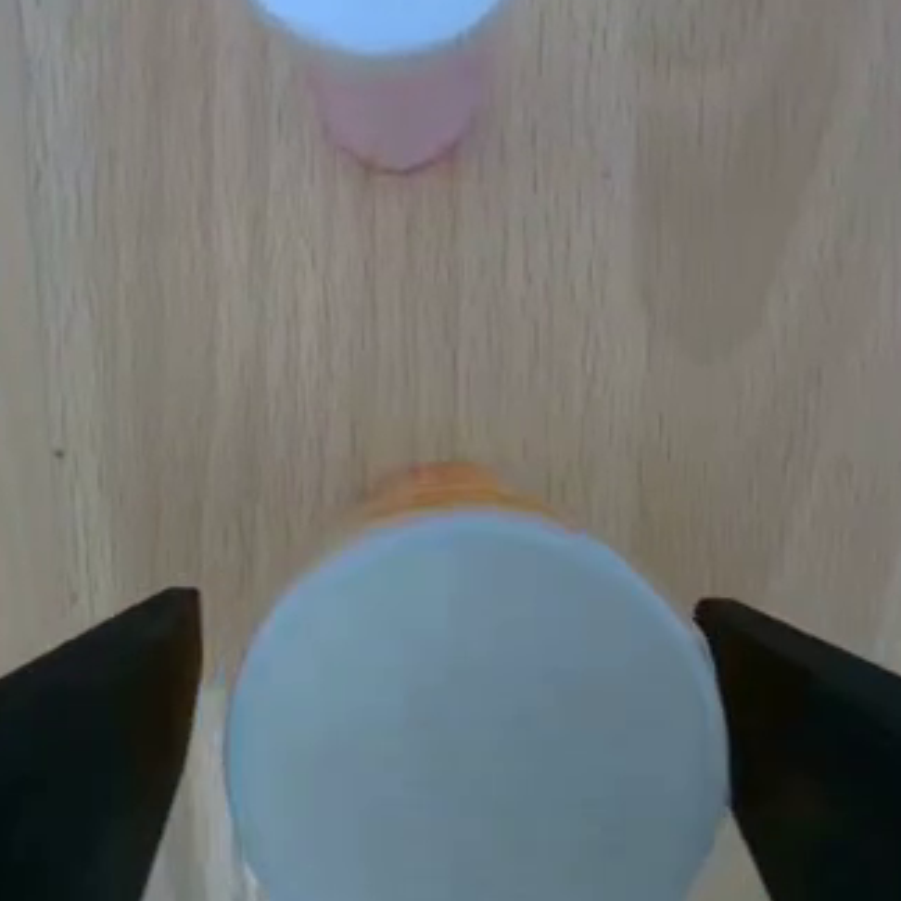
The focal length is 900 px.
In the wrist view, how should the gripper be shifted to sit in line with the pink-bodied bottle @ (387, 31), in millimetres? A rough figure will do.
8 to the left / 65 up
